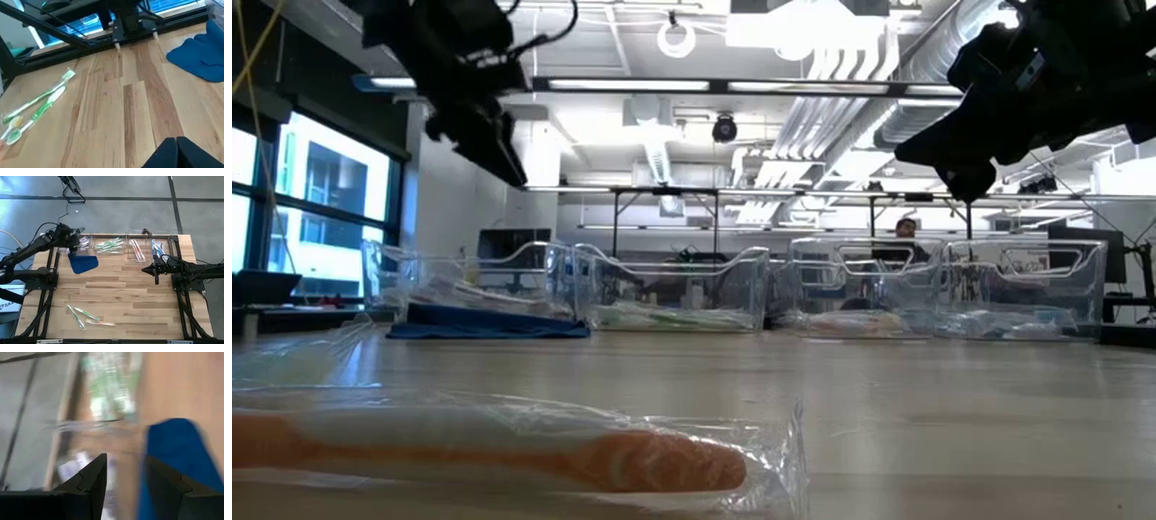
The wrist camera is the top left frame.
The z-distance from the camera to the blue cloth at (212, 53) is 48.7 cm.
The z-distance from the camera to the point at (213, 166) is 6.9 cm.
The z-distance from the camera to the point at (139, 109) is 41.9 cm.
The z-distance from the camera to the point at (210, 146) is 30.0 cm.
